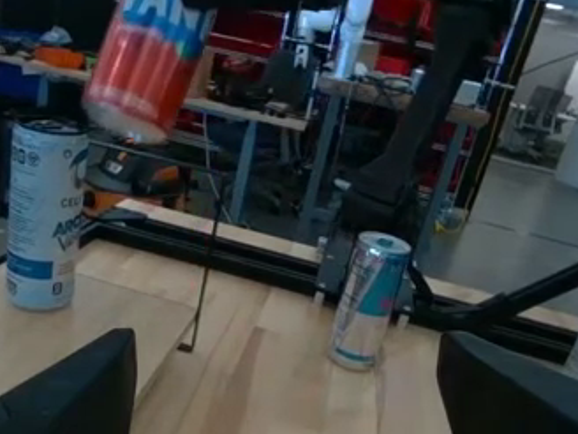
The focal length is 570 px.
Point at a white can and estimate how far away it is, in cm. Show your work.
Pixel: (44, 214)
Opposite edges: (40, 311), (51, 121)
Apparent size = sqrt((51 - 40)^2 + (311 - 121)^2) = 190 px
Physical size: about 15.9 cm
Distance = focal length * physical size / apparent size = 570 * 15.9 / 190 = 47.7 cm
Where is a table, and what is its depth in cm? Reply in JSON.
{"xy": [9, 348], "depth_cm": 42.9}
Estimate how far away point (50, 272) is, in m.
0.477
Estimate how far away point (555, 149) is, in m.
4.812
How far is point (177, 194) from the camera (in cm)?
261.7
